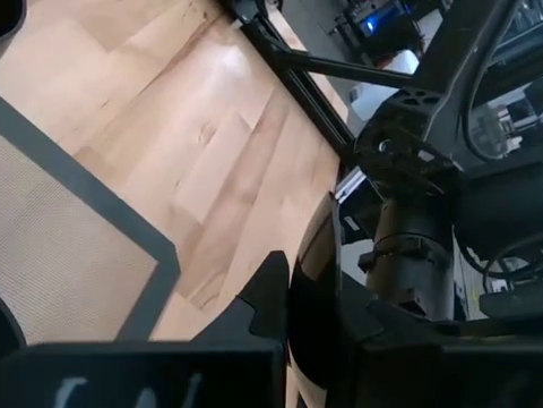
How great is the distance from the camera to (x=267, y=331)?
0.062 metres

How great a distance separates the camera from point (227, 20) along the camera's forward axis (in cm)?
56.3

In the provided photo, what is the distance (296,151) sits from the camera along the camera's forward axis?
590mm

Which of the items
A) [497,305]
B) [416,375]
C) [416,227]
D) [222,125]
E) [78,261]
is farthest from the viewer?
[222,125]

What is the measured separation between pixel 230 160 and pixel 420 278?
0.291 meters

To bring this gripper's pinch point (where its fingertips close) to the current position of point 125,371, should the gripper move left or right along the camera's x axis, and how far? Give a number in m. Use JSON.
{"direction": "left", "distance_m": 0.022}

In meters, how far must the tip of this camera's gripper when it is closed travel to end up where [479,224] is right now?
0.176

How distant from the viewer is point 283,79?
628 mm

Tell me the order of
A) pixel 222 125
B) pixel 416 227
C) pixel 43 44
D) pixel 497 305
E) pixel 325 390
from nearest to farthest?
pixel 325 390, pixel 497 305, pixel 416 227, pixel 43 44, pixel 222 125

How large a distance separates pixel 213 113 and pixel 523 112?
4.494 metres

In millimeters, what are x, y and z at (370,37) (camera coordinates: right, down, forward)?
(946, -1589, 3527)

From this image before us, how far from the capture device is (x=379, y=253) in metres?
0.245

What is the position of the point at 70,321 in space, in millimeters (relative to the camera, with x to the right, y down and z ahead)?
(-143, 83, 255)

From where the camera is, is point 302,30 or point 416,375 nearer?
point 416,375

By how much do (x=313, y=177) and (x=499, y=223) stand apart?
0.388m

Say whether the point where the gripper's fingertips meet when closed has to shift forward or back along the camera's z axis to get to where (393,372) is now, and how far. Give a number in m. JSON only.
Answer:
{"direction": "back", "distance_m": 0.062}

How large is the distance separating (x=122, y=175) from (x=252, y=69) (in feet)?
1.050

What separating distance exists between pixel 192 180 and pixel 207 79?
157 millimetres

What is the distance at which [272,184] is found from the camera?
50.6cm

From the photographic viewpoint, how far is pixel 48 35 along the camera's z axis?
12.53 inches

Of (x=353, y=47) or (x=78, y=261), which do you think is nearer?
(x=78, y=261)

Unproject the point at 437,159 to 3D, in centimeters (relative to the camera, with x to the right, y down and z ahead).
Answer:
(11.4, -3.1, 25.3)

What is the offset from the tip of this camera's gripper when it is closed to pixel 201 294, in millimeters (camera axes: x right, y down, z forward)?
(-75, 67, 243)

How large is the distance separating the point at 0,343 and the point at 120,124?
0.228 m

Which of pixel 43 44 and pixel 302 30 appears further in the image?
pixel 302 30

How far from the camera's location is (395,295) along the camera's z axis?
0.212m

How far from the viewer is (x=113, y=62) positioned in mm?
365
